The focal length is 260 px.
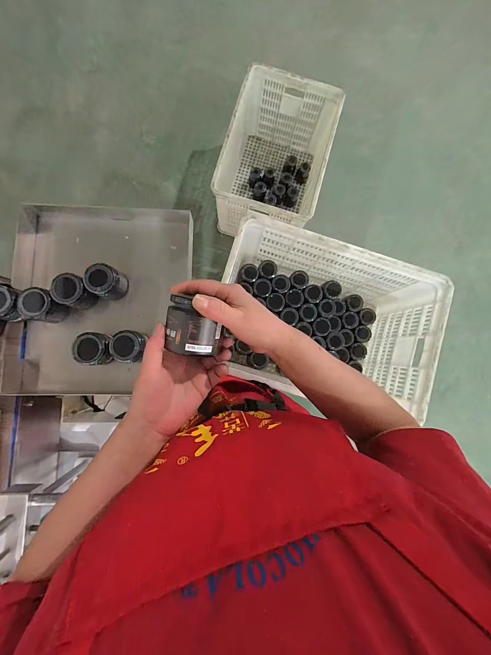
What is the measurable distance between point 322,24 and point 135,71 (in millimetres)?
1050

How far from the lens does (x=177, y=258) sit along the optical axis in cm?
61.3

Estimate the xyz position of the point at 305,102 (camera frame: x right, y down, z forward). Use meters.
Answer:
(0.262, -0.981, 1.153)

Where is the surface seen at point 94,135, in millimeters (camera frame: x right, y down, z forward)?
(-804, -1023, 1413)

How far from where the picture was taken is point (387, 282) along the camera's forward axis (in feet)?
2.698

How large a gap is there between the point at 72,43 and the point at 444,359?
8.898 feet

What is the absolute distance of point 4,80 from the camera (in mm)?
1324

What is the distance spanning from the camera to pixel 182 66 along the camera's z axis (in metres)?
1.508

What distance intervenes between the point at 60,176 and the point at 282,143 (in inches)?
45.67

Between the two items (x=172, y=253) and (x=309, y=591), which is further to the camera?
(x=172, y=253)

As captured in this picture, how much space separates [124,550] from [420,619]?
0.644 feet

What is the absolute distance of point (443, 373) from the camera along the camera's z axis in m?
1.499

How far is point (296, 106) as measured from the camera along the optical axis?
1.181m

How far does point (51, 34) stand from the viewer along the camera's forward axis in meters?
1.379

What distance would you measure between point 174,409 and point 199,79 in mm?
1958

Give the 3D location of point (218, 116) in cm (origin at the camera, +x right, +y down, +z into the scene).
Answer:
(-15.7, -120.8, 151.6)

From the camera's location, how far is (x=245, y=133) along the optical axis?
131.9cm

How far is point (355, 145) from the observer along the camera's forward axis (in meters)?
1.628

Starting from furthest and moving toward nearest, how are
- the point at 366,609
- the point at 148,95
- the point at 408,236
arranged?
the point at 148,95, the point at 408,236, the point at 366,609

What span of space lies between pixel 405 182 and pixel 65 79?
1866mm

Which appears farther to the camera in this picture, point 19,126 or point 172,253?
point 19,126

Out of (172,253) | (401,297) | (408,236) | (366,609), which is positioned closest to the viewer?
(366,609)

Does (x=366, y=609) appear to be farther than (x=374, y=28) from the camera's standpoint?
No
